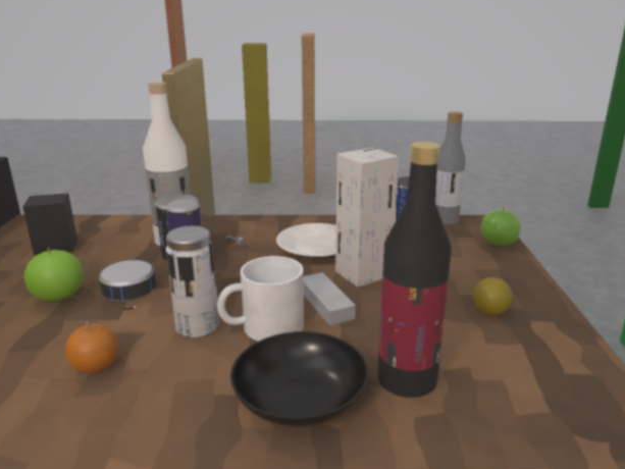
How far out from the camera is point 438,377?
2.255 ft

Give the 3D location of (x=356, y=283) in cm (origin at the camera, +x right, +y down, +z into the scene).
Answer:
(7.3, 8.3, 90.6)

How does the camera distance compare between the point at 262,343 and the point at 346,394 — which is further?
the point at 262,343

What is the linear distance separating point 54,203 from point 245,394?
0.585m

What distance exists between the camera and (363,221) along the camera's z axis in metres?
0.861

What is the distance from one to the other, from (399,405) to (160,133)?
633 millimetres

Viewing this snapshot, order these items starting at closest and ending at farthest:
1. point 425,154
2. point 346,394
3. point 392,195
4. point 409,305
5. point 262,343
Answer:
point 425,154
point 409,305
point 346,394
point 262,343
point 392,195

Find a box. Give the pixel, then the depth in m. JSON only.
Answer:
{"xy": [50, 222], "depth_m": 1.010}

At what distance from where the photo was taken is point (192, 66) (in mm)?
2380

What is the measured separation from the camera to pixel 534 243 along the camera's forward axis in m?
2.709

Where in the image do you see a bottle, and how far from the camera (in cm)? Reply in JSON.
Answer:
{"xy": [414, 284], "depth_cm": 59.3}

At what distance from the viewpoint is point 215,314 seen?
0.777 meters

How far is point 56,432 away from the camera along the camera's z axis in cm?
61.0

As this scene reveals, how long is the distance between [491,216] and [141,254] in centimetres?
66.5

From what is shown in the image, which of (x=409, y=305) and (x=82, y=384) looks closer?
(x=409, y=305)

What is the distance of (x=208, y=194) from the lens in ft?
8.951

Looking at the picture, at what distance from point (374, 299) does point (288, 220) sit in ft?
1.208

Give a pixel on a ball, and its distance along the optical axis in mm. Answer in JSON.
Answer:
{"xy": [492, 296], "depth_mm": 790}

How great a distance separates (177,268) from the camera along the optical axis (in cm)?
72.6

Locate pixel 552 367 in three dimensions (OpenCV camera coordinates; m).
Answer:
(0.314, 0.174, 0.703)
